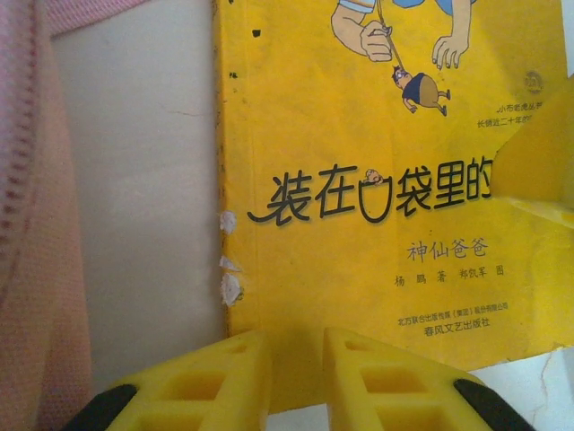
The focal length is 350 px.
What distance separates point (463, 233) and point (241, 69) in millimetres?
86

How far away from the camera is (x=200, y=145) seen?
0.335 feet

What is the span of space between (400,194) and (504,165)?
0.104 feet

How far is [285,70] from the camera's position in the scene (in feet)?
0.32

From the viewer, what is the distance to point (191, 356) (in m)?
0.07

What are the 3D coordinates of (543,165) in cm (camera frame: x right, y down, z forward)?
(6.3, -1.2, 8.6)

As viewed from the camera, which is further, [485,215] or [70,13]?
[485,215]

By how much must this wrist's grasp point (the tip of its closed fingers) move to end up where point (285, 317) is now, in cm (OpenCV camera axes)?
(-0.2, -0.7, 0.1)

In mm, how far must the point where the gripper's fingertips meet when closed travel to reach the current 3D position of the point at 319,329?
9

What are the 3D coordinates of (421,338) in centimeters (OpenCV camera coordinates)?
(4.2, 3.8, 10.9)

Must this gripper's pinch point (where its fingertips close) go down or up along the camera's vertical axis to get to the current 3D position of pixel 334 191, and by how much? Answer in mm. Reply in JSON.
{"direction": "up", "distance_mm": 41}

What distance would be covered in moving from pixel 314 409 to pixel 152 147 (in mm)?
89

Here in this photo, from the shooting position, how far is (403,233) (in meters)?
0.10

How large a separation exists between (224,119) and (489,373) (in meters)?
0.13

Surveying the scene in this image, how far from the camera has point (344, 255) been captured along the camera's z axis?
0.322 ft

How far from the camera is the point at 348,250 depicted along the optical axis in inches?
3.87

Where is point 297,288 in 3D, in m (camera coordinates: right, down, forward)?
(0.003, 0.020, 0.095)

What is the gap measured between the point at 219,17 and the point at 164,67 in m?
0.02

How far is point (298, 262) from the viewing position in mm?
95

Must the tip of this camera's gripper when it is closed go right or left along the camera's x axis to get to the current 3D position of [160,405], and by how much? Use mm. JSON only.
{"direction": "left", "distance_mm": 23}

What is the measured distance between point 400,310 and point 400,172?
41mm

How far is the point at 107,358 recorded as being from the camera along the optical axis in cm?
8.9

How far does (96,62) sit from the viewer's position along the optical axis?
0.308ft
